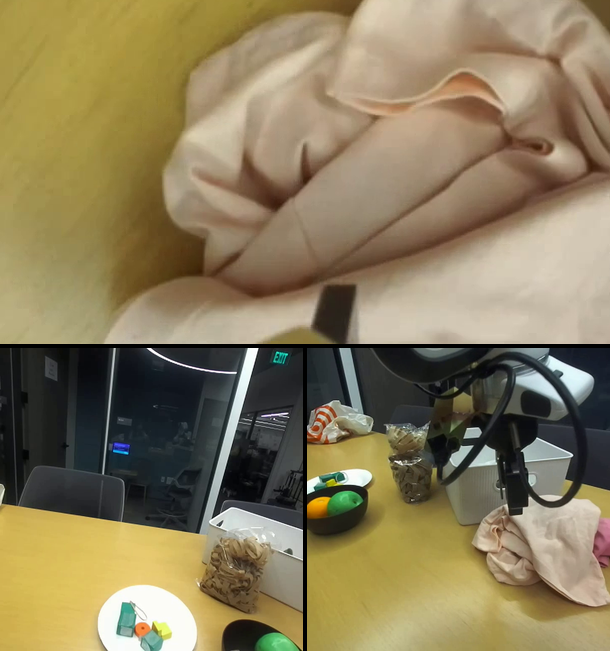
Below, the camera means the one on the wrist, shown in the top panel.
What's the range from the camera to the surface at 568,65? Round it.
The camera is 23 cm from the surface at 568,65.
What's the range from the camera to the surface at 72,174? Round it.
The camera is 27 cm from the surface at 72,174.
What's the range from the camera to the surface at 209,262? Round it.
The camera is 28 cm from the surface at 209,262.
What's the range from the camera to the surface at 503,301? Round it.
The camera is 23 cm from the surface at 503,301.
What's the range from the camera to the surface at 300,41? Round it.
The camera is 25 cm from the surface at 300,41.
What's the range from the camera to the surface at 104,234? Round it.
The camera is 29 cm from the surface at 104,234.
